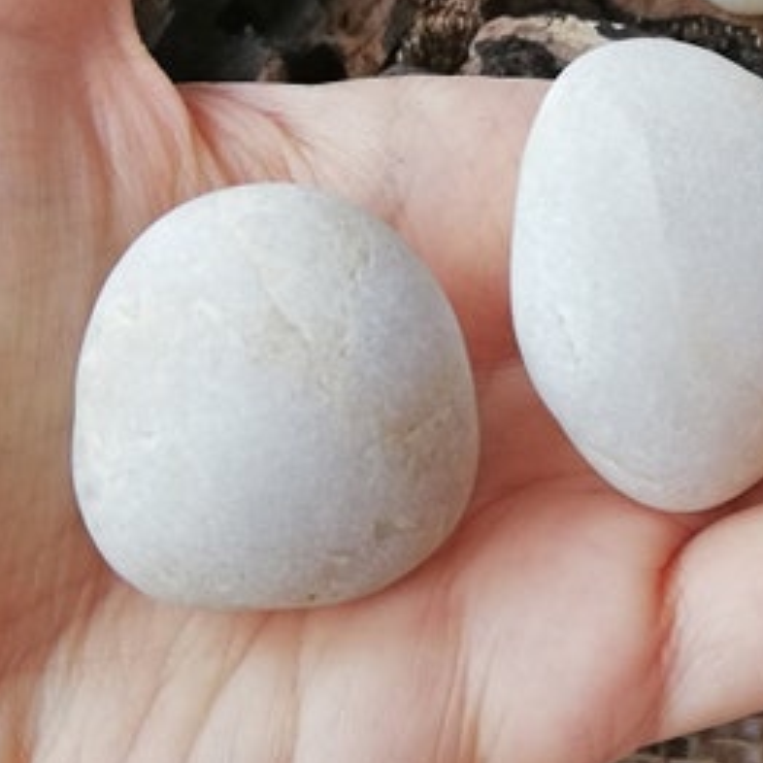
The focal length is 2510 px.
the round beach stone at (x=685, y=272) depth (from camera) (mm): 252
